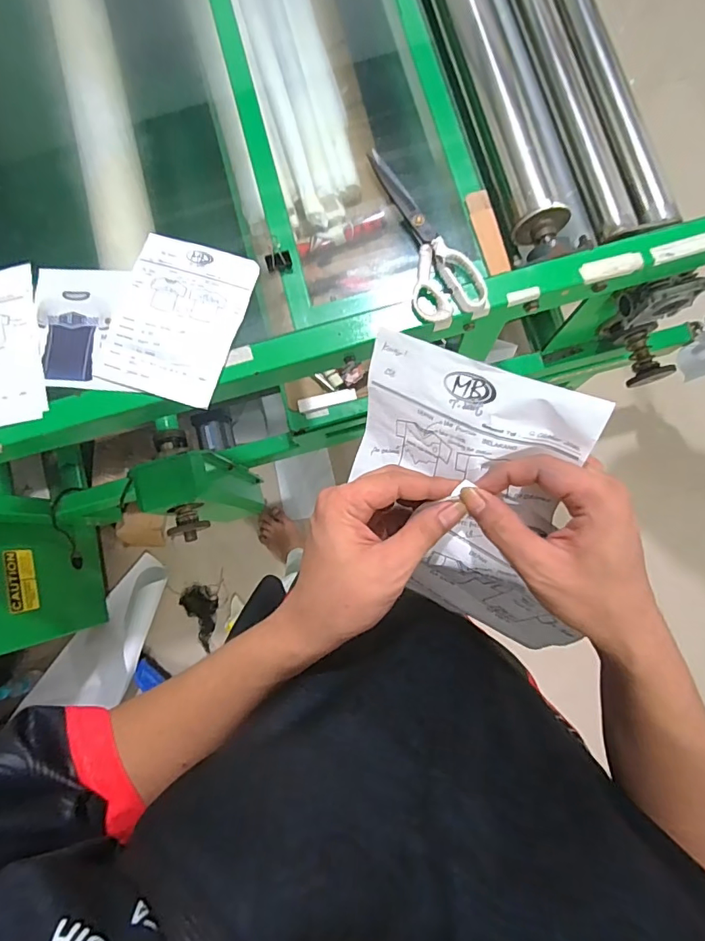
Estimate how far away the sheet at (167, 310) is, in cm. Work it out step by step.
Opposite edges: (206, 246), (148, 394)
Real size parallel to the image plane ≈ 20.6 cm
Size in the image = √((206 − 148)² + (394 − 246)²) = 159 px
Focal length ≈ 490 px
Depth = focal length × real size ÷ size in the image = 490 × 20.6 ÷ 159 = 63.5 cm
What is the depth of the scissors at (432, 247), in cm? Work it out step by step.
Opposite edges: (373, 148), (423, 323)
Real size parallel to the image plane ≈ 22.4 cm
Size in the image = √((423 − 373)² + (323 − 148)²) = 182 px
Depth = focal length × real size ÷ size in the image = 490 × 22.4 ÷ 182 = 60.3 cm
